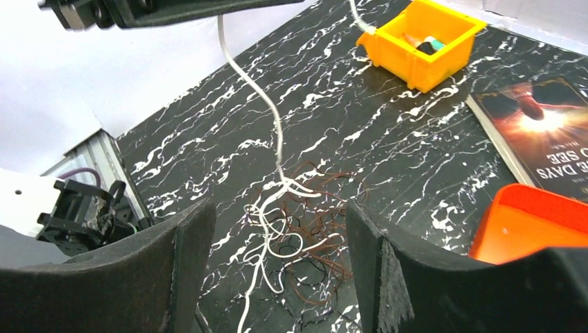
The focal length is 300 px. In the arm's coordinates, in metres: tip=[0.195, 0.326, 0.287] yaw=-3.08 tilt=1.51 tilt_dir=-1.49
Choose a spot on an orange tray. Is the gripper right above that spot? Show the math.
Orange tray: at (533, 220)
Going straight down, the gripper lands at: (343, 312)
Gap right in the picture ≈ 0.242 m
Gap up in the picture ≈ 0.086 m
Picture right, in the arm's axes = (cos(yaw), sin(yaw)) = (cos(-3.08), sin(-3.08)) = (-0.998, -0.062)
Picture up, in the arm's axes = (-sin(yaw), cos(yaw)) = (0.062, -0.998)
Move = gap right × picture right + gap up × picture up = 0.242 × (-0.998, -0.062) + 0.086 × (0.062, -0.998) = (-0.236, -0.101) m
Target = tip + move = (0.195, 0.326) + (-0.236, -0.101) = (-0.041, 0.225) m
Distance to move = √((-0.236)² + (-0.101)²) = 0.257 m
Lined up (within 0.02 m)? 0.257 ≥ 0.02, so no
